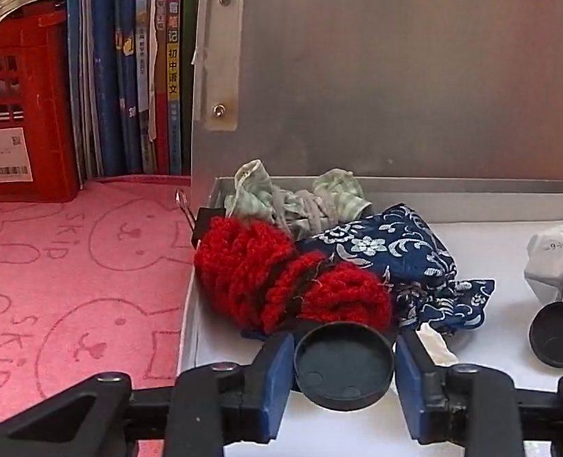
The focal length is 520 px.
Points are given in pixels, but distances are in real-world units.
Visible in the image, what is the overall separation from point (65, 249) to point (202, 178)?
4.01 inches

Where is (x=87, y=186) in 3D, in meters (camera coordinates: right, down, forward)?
(-0.148, -0.031, 0.373)

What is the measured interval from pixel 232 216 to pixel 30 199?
196 mm

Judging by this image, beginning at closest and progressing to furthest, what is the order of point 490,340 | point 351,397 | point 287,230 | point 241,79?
1. point 351,397
2. point 490,340
3. point 287,230
4. point 241,79

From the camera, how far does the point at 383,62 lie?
331 mm

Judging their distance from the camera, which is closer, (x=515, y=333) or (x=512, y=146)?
(x=515, y=333)

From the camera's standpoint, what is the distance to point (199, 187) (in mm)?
342

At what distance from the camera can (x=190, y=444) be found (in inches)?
2.96

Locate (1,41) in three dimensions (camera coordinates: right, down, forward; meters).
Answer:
(-0.196, -0.125, 0.301)

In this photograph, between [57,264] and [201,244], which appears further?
[57,264]

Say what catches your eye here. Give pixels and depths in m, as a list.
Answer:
- black cap (344, 367): 0.153 m
- yarn (291, 284): 0.218 m

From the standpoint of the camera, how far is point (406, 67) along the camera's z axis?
332 millimetres

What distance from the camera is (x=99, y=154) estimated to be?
370mm

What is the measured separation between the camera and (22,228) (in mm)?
325

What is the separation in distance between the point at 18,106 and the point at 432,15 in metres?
0.299

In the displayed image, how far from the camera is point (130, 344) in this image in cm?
23.9

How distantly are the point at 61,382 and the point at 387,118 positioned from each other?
259 millimetres

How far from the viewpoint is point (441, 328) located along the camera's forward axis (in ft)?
0.725
